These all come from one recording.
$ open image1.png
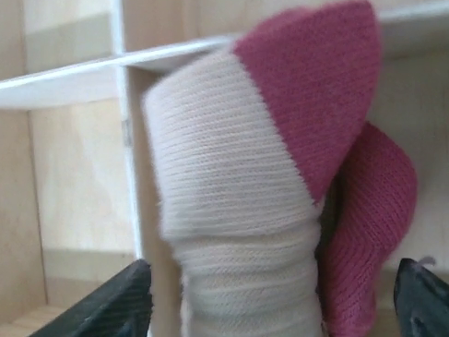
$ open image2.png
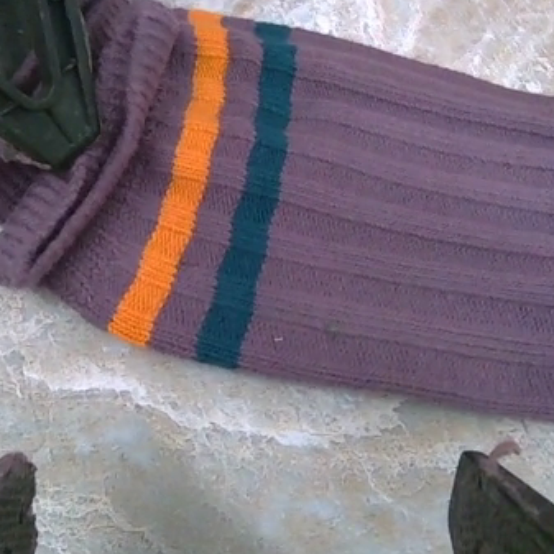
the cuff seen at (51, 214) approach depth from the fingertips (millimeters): 61
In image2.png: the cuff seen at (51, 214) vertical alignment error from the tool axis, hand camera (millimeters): up by 19
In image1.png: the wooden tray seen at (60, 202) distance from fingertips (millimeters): 145
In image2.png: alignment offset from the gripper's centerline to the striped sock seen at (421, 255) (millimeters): right by 41; up by 8
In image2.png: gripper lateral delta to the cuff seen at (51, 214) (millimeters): left by 42
